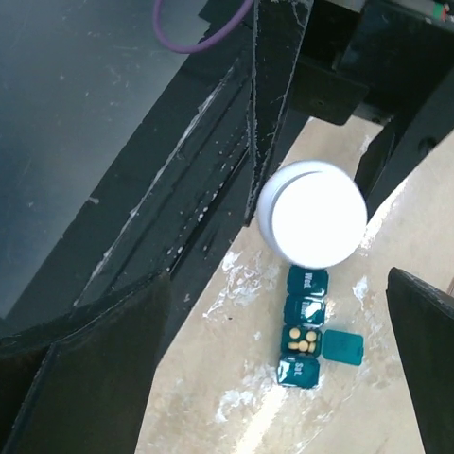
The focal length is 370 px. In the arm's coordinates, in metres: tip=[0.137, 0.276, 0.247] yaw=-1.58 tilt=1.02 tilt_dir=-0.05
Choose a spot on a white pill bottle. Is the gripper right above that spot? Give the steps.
White pill bottle: pixel (310, 215)
Spot straight below the gripper: (265, 283)
Gap right in the picture ≈ 0.012 m
Gap up in the picture ≈ 0.024 m
Picture right, in the arm's axes = (cos(yaw), sin(yaw)) = (cos(-1.58), sin(-1.58)) = (-0.009, -1.000)
Picture up, in the arm's axes = (-sin(yaw), cos(yaw)) = (1.000, -0.009)
Move = gap right × picture right + gap up × picture up = 0.012 × (-0.009, -1.000) + 0.024 × (1.000, -0.009) = (0.024, -0.012) m
New position = tip + move = (0.137, 0.276) + (0.024, -0.012) = (0.161, 0.264) m
Distance to move = √(0.024² + (-0.012)²) = 0.027 m
Lined up (within 0.02 m)? 0.027 ≥ 0.02, so no
